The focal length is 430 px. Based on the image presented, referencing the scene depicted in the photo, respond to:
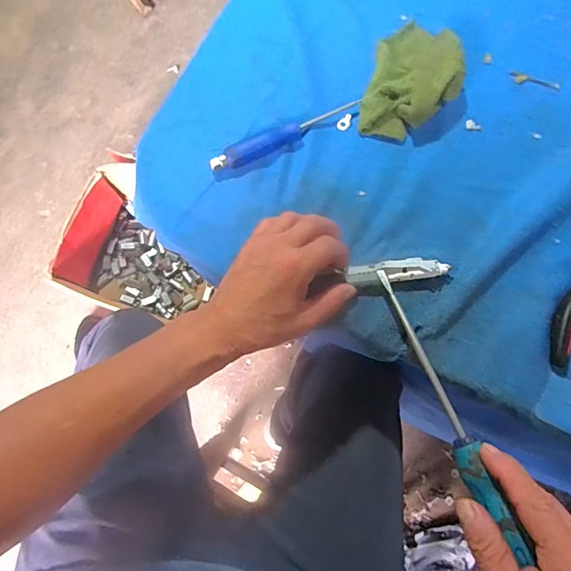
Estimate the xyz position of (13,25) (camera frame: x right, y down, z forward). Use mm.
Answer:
(-757, -725, 1190)

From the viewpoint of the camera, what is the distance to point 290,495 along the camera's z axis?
1.512 ft

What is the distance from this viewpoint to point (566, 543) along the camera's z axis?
24.2 centimetres

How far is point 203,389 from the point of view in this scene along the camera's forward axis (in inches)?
38.07

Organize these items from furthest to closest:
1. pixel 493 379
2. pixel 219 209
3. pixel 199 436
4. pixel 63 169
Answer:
pixel 63 169 > pixel 199 436 > pixel 219 209 > pixel 493 379

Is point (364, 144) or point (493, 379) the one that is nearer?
point (493, 379)

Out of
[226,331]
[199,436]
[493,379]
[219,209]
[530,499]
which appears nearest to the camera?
[530,499]

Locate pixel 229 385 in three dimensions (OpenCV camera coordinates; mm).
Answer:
(-128, 230, 977)

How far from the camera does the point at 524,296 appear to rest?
0.372 m

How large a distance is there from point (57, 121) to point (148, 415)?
1.092 metres

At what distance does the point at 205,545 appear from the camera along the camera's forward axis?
0.432 meters

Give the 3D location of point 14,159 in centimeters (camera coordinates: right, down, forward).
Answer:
(-69.1, -32.1, 109.2)

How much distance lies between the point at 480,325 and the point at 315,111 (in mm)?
251

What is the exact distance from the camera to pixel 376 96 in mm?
405

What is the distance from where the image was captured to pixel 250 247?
36.0 centimetres

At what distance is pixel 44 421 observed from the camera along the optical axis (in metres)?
0.283

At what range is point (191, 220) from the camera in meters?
0.396

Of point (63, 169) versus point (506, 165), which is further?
point (63, 169)

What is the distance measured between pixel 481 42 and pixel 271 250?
1.064 feet

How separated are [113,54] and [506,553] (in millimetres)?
1371

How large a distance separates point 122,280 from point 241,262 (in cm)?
74.8

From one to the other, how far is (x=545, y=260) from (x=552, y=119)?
0.151 metres
